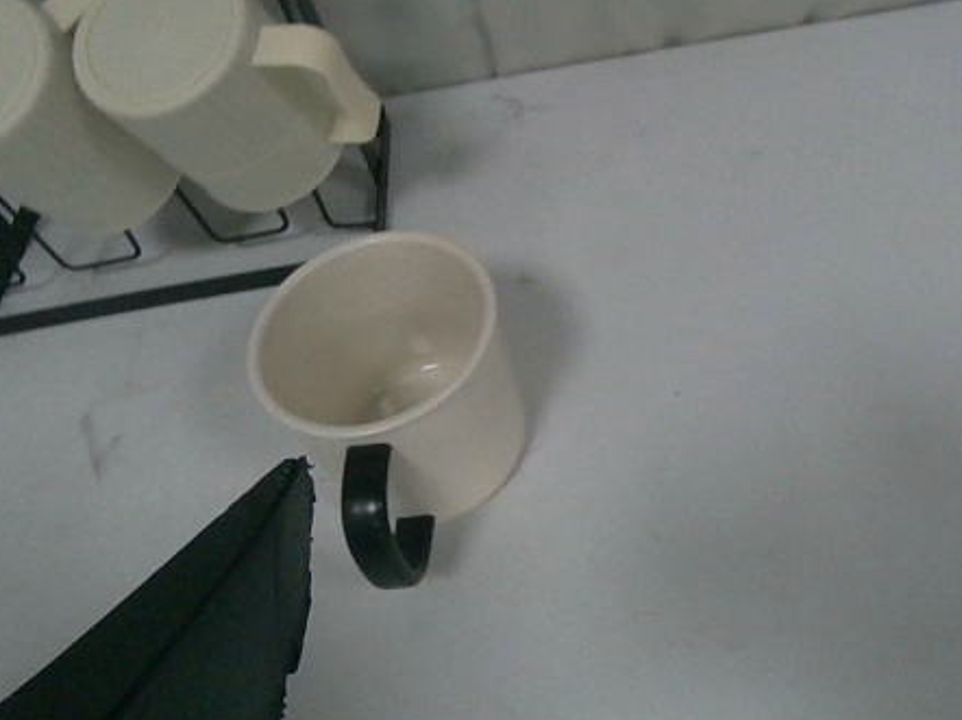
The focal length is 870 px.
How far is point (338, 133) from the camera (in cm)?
40.3
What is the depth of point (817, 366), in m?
0.39
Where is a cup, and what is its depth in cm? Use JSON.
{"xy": [377, 355], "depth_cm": 39.8}
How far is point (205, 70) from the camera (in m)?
0.33
